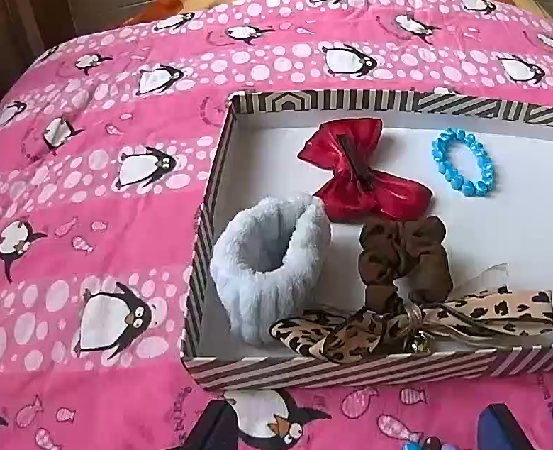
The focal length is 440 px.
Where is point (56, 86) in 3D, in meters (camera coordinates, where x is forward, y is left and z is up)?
(0.451, 0.261, 0.169)

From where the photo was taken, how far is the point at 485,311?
0.645 ft

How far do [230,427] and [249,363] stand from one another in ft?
0.27

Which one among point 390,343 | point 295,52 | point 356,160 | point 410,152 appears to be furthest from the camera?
point 295,52

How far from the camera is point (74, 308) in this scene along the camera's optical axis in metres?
0.26

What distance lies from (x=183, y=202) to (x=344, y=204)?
4.56 inches

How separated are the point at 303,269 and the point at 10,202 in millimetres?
285

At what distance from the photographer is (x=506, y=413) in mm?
93

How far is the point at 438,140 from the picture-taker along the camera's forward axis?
1.077ft

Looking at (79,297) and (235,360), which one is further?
(79,297)

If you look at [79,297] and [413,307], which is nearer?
[413,307]

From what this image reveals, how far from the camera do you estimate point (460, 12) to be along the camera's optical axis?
0.48 m

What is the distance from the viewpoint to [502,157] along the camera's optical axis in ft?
1.07

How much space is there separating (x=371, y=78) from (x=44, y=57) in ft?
1.44

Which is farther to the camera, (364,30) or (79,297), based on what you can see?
(364,30)

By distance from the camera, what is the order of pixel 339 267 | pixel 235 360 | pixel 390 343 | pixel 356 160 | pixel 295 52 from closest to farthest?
pixel 235 360
pixel 390 343
pixel 339 267
pixel 356 160
pixel 295 52

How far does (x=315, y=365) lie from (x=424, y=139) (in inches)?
9.09

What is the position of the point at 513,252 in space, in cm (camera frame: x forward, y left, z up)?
(25.9, -15.5, -1.4)

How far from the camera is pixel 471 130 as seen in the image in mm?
349

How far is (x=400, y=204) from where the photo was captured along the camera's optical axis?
276 millimetres

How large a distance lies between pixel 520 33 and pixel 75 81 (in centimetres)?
53.6

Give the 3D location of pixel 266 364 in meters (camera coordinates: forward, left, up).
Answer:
(0.187, 0.005, -0.061)

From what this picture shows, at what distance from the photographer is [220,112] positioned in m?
0.39
